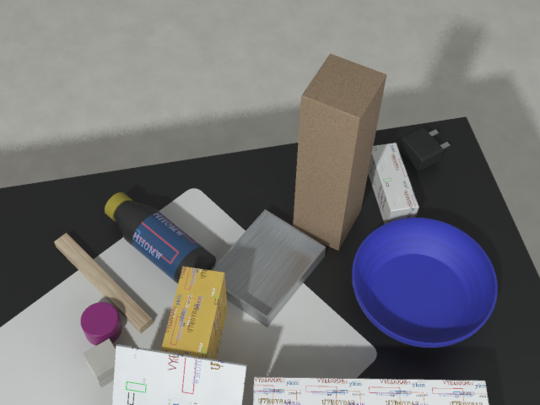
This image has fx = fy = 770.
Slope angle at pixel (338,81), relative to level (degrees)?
0°
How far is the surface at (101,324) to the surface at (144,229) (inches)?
4.2 inches
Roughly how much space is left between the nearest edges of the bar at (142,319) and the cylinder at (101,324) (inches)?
0.2 inches
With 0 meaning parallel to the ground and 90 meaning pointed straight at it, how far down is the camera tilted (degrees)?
55°
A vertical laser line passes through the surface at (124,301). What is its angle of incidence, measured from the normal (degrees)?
0°
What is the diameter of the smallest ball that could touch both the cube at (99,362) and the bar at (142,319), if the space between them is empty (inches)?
1.2 inches
